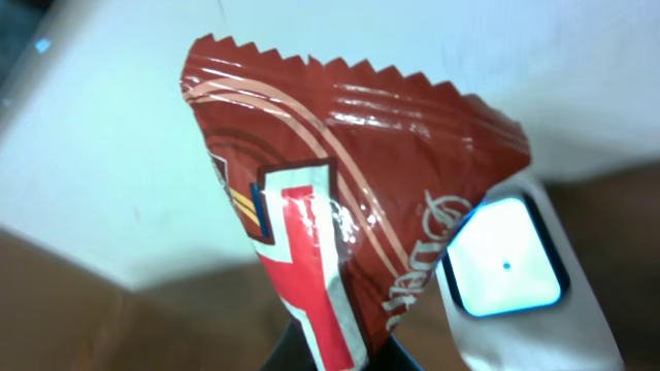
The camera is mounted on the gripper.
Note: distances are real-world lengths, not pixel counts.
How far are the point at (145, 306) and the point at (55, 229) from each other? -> Roughly 215 mm.
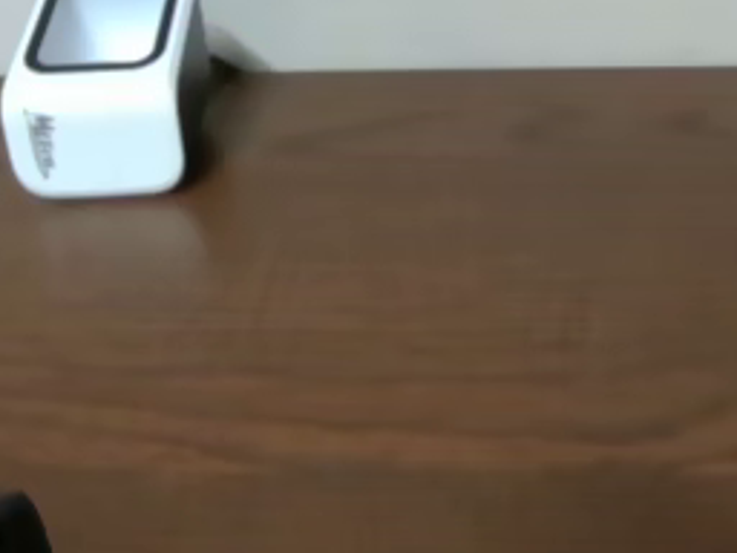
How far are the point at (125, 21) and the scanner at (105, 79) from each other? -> Roughly 48 mm.
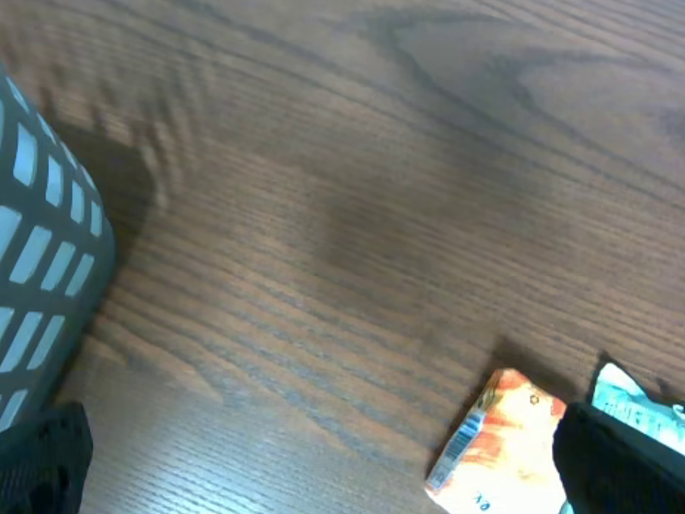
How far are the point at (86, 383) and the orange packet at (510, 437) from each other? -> Roughly 224 mm.
